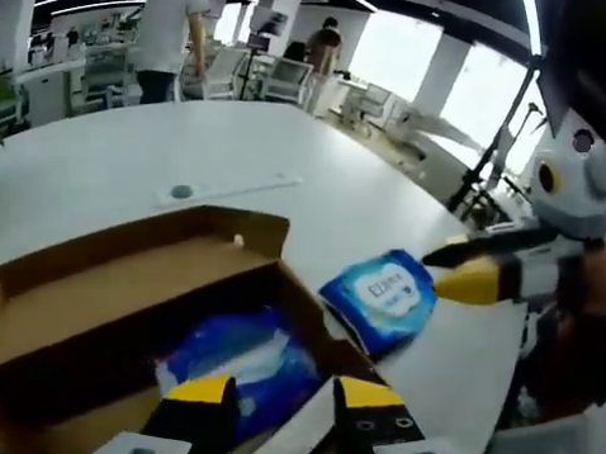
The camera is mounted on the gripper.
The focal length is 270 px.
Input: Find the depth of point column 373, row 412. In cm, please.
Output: About 7.5 cm
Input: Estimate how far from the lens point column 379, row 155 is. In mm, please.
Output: About 3449 mm
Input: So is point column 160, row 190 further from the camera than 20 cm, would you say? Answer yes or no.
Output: Yes
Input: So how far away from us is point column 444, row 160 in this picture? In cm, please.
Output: About 200.4 cm
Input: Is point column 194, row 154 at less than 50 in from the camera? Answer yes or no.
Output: Yes
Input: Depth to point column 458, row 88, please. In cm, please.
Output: About 353.8 cm
